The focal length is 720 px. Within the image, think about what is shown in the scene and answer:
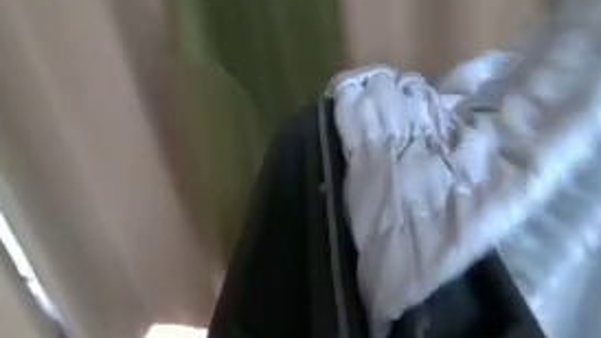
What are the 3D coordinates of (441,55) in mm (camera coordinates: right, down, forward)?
(217, -177, 1104)

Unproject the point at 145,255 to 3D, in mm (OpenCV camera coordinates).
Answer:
(-218, 120, 1005)

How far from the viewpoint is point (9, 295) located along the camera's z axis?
2.930 feet

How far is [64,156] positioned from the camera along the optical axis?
2.778ft

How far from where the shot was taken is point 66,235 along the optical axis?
0.898m

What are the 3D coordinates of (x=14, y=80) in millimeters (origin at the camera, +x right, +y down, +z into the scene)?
(-306, -96, 755)

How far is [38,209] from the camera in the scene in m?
0.847

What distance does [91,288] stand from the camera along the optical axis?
3.181 ft

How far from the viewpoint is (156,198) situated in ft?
3.115

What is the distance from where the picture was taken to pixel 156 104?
2.840 ft

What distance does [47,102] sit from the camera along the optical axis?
796 millimetres

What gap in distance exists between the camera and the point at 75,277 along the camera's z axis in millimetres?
939
